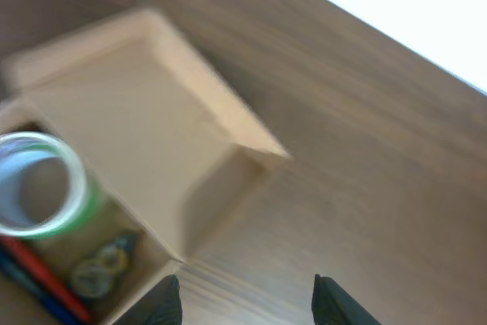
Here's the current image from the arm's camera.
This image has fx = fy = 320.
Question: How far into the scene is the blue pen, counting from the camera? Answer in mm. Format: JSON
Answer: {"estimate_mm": 303}

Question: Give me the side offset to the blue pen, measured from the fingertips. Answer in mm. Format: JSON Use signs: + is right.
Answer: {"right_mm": -239}

